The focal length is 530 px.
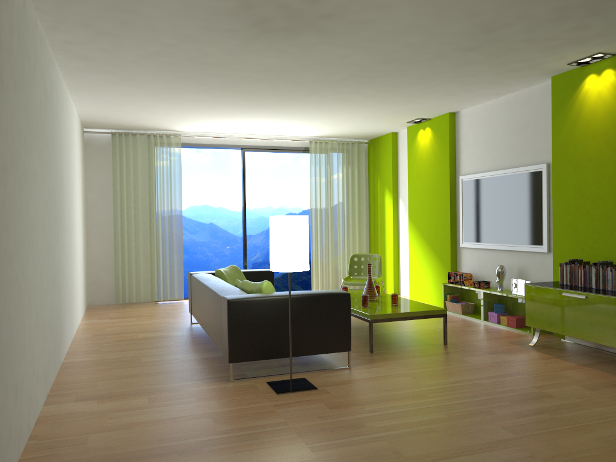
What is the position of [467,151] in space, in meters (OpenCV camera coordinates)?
(2.07, -1.03, 6.90)

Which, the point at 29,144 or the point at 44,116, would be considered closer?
the point at 29,144

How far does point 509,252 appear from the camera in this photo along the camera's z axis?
6.20 m

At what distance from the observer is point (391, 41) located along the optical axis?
14.0ft

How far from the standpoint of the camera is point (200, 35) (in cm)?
407

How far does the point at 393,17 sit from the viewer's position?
377 cm

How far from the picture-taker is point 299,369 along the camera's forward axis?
433 centimetres

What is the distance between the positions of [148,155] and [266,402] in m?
5.57

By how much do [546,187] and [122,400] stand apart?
4.54 metres

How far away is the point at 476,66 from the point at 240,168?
10.5m

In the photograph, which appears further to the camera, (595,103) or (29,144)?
(595,103)

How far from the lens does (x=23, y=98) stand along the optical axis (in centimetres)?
305

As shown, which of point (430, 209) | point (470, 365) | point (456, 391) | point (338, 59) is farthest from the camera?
point (430, 209)

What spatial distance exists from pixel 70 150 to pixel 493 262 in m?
5.04

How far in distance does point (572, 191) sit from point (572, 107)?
2.65 feet

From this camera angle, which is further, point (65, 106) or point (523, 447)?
point (65, 106)

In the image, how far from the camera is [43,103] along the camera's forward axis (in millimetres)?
3854

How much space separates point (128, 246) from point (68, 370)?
3.85 metres

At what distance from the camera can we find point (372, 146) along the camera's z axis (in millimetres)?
9278

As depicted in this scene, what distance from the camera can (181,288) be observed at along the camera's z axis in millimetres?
8287

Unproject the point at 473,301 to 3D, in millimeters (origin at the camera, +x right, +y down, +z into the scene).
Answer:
(2104, 893, 6798)

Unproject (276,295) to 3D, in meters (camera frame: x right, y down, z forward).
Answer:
(-0.25, 0.50, 4.15)

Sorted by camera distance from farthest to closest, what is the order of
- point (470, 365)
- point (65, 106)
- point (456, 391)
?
1. point (65, 106)
2. point (470, 365)
3. point (456, 391)
